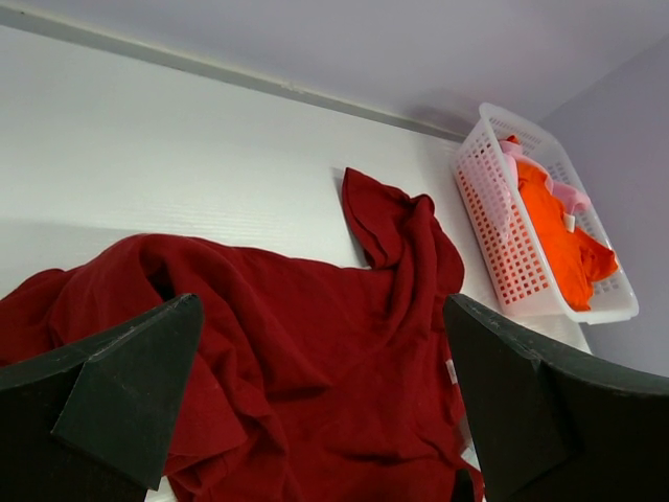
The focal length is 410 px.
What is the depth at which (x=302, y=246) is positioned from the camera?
0.429m

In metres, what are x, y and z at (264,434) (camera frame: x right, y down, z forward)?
(-0.052, 0.126, 0.289)

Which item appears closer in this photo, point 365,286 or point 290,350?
point 290,350

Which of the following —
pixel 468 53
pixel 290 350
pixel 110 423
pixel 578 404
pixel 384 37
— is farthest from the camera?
pixel 468 53

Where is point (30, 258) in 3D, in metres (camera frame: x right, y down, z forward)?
(-0.213, 0.001, 0.280)

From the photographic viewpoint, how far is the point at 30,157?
30.7cm

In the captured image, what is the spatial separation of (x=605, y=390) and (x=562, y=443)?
0.017 meters

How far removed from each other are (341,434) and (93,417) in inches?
11.82

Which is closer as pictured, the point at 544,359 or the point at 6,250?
the point at 544,359

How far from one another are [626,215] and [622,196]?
0.037 meters

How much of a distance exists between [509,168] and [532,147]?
0.202 m

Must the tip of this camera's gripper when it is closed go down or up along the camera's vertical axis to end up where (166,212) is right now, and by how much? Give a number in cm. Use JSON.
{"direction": "up", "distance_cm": 5.5}

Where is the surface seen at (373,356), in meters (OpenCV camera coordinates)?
(0.036, 0.099, 0.409)

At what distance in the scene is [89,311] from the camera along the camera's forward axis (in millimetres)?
238

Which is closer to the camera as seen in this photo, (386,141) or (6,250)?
(6,250)

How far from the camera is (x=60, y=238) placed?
296mm

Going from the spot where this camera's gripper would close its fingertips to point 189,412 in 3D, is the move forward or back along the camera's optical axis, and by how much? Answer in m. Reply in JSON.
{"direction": "forward", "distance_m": 0.069}

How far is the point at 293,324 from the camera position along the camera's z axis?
0.370 meters

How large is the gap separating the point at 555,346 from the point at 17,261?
324mm

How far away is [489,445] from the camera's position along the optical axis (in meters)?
0.108

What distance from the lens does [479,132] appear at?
0.611 m

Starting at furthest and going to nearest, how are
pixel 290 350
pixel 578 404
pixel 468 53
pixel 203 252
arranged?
pixel 468 53
pixel 290 350
pixel 203 252
pixel 578 404

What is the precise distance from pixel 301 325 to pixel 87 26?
0.362 m

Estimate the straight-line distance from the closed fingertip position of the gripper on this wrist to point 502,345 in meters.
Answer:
0.069

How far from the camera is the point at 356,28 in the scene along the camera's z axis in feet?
1.642

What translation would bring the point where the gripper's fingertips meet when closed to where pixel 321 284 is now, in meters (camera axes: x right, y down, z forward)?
(-0.010, 0.011, 0.252)

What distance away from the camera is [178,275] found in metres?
0.254
